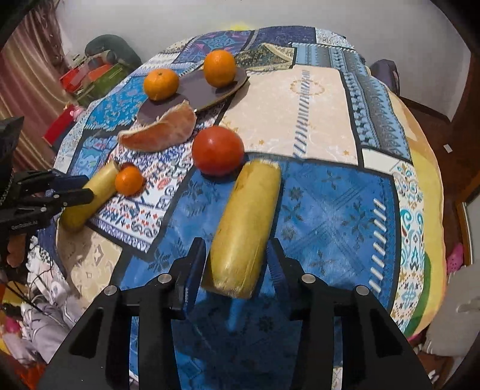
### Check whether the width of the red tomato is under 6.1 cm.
Yep.

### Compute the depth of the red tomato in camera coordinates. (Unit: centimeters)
Roughly 15.4 cm.

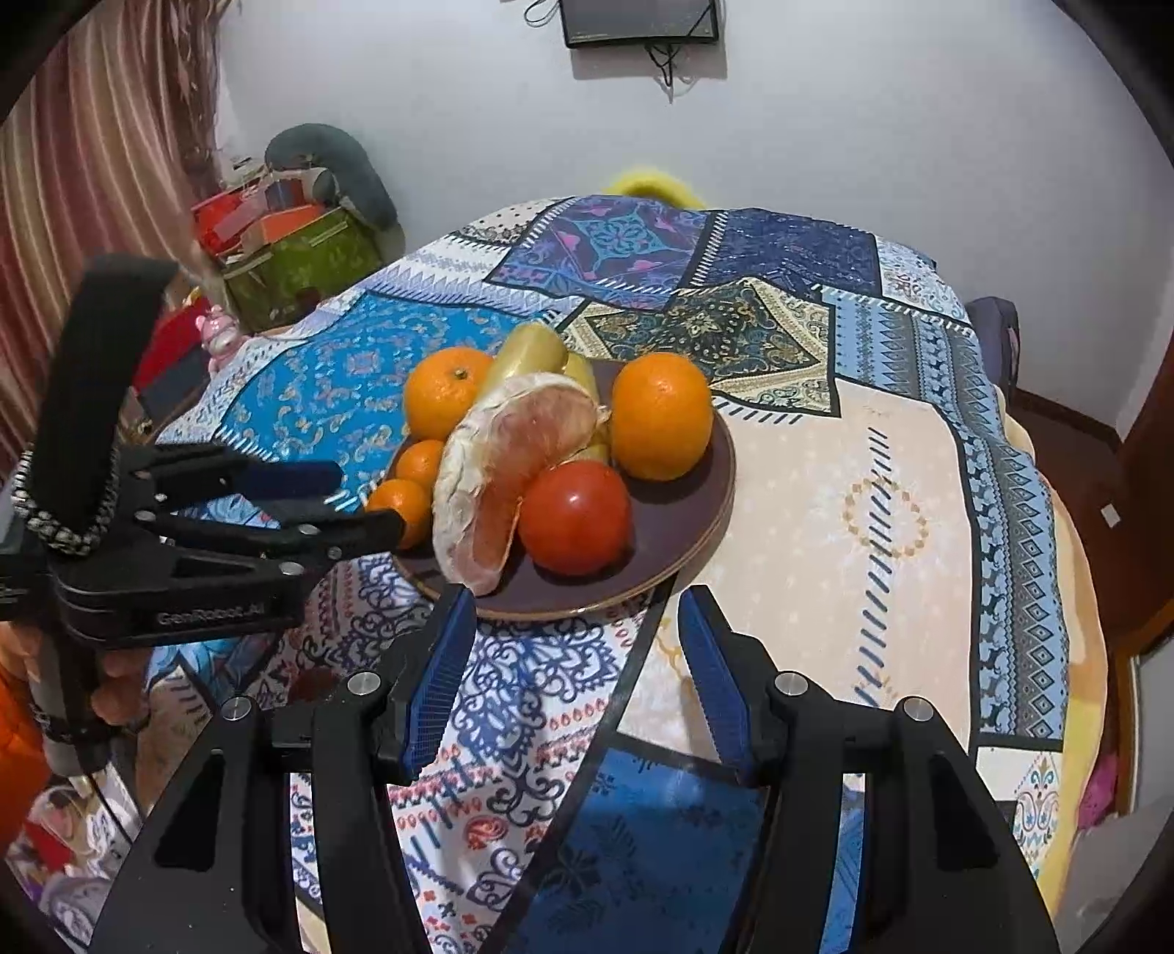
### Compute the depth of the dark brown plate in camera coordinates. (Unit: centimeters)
Roughly 21.0 cm.

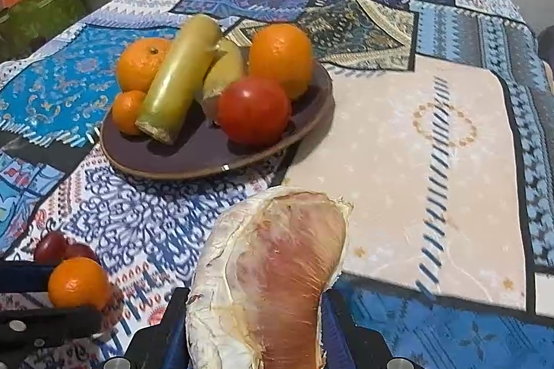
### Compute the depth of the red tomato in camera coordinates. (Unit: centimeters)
Roughly 21.9 cm.

